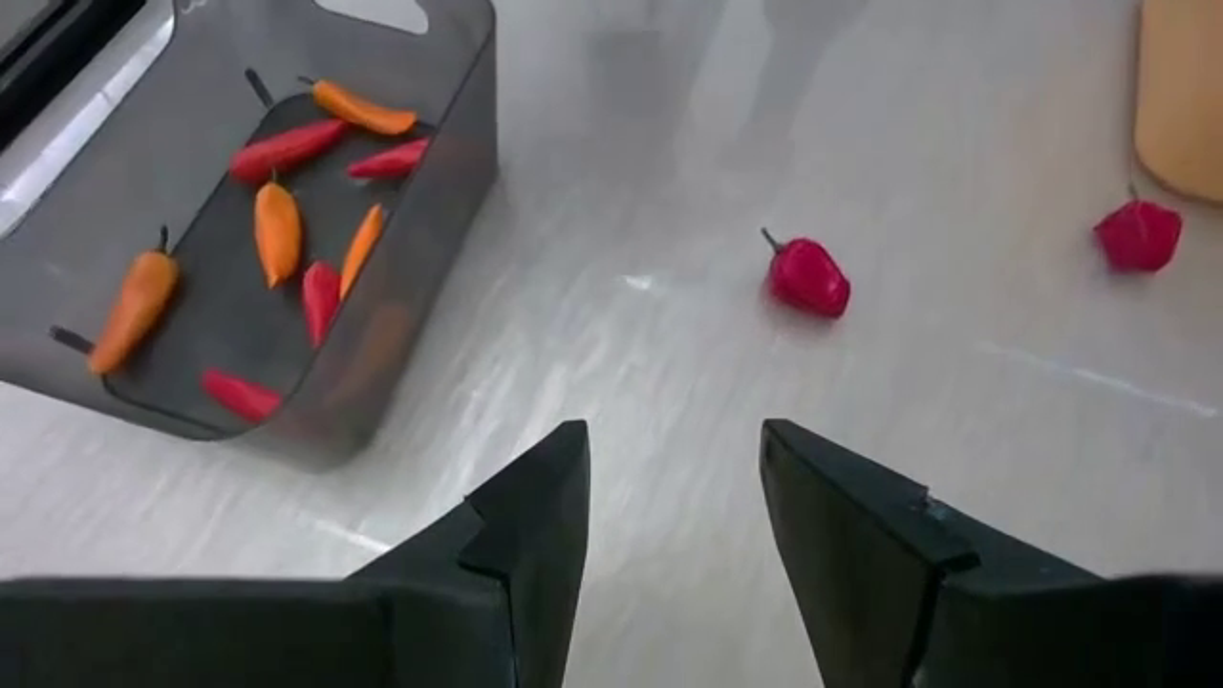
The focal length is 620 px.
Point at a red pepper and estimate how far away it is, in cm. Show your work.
Pixel: (281, 151)
Opposite edges: (233, 174), (344, 122)
Apparent size = sqrt((344 - 233)^2 + (174 - 122)^2) = 123 px
True size ≈ 5.6 cm
Distance = focal length * true size / apparent size = 620 * 5.6 / 123 = 28.2 cm
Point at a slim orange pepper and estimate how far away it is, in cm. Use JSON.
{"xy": [278, 218], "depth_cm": 27.0}
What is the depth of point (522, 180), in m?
0.306
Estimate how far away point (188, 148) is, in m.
0.274
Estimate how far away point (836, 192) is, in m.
0.311
